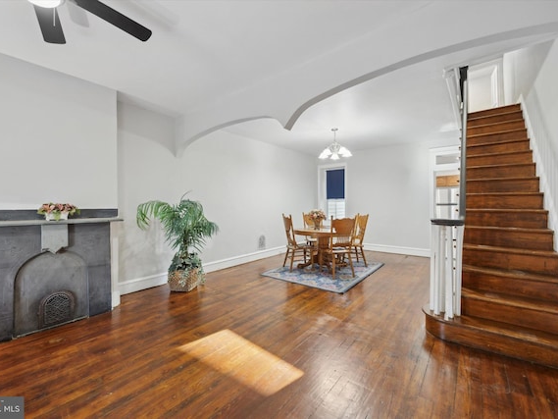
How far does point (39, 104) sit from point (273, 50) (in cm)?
242

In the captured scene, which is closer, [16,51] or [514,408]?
[514,408]

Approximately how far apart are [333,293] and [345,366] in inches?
61.4

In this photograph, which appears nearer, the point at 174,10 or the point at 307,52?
the point at 174,10

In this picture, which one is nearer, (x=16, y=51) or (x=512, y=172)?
(x=16, y=51)

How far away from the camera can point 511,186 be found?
3.20 meters

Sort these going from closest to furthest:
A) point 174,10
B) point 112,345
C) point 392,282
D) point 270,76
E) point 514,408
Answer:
point 514,408 → point 174,10 → point 112,345 → point 270,76 → point 392,282

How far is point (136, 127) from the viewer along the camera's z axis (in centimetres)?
359

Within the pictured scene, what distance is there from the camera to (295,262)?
212 inches

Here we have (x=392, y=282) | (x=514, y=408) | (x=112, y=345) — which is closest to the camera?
(x=514, y=408)

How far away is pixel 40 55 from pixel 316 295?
391 cm

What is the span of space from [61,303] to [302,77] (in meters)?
3.40

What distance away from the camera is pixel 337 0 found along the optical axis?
1.80 metres

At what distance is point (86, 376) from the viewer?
177 cm

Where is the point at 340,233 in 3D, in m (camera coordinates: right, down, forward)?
(0.98, 0.38, 4.16)

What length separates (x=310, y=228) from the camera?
502 centimetres

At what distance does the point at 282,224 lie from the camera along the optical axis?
647 centimetres

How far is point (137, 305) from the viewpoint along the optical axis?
306 centimetres

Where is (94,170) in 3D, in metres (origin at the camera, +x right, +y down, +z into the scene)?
(-2.13, -0.45, 2.90)

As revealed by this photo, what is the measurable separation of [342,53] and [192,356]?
9.47 feet

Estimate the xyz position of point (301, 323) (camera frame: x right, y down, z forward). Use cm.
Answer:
(23, 116, 264)

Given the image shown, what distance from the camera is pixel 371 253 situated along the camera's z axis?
6.27 metres

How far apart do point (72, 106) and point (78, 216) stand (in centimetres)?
121
